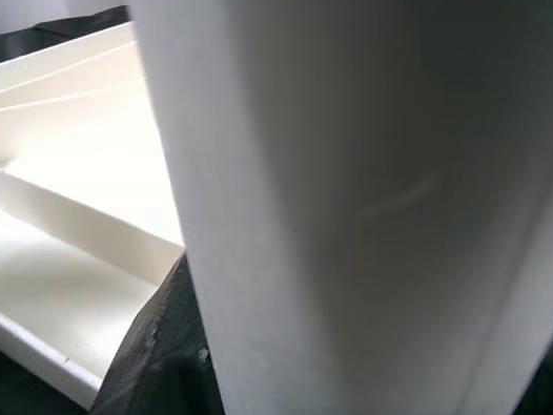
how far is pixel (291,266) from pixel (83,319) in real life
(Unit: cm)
The distance is about 15 cm.
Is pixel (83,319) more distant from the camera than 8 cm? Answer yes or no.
Yes
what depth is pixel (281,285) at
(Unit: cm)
The camera is 6 cm from pixel (281,285).
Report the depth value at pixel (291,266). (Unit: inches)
I'd say 2 in.
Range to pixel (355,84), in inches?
Estimated at 2 in.
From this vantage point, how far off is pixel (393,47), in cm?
4 cm or so.
